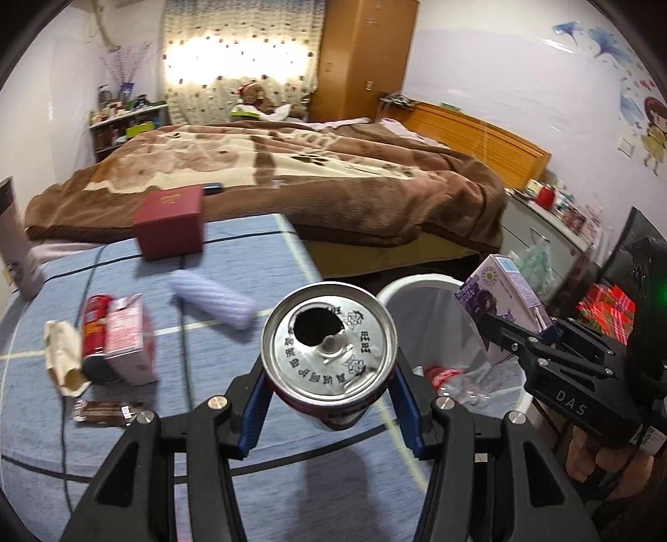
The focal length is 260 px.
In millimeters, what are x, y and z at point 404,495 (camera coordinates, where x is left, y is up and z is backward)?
(-61, -169, -152)

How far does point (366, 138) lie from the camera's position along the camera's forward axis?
4.564 ft

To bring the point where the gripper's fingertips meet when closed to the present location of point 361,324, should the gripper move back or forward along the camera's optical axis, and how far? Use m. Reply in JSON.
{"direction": "back", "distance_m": 0.035}

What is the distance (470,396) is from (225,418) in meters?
0.323

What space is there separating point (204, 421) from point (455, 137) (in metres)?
1.815

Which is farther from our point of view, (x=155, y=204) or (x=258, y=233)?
(x=258, y=233)

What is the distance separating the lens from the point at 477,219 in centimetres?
84.0

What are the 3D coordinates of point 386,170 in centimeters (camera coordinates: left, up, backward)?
(-22.0, 46.0, -92.0)

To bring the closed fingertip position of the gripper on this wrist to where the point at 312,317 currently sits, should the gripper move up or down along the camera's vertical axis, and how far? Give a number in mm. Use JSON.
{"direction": "up", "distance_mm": 24}

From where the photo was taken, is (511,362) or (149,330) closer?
(149,330)

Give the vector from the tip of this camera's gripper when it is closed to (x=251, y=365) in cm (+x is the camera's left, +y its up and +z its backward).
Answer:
(7.3, -3.8, -9.5)

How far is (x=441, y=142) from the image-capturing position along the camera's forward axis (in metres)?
1.414

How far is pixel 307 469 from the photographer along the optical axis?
0.164m

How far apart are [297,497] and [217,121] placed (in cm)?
276.9

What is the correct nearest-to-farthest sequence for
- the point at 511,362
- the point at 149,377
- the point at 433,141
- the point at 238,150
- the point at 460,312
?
the point at 149,377
the point at 511,362
the point at 460,312
the point at 238,150
the point at 433,141

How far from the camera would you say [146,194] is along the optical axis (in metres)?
0.549

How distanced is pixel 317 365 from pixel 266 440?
139 mm

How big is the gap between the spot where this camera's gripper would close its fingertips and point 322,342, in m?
0.042

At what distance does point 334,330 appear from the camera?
0.094 metres

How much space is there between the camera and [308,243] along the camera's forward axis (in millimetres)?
642

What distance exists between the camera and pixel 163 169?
67.0cm

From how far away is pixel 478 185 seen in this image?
0.841 meters

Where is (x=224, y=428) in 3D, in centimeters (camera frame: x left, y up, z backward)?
(3.3, -4.4, -6.6)

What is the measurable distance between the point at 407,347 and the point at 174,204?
405 millimetres

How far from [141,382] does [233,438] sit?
193 mm

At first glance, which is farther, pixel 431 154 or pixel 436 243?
pixel 431 154

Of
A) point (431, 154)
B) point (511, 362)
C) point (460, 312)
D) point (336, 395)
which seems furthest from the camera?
point (431, 154)
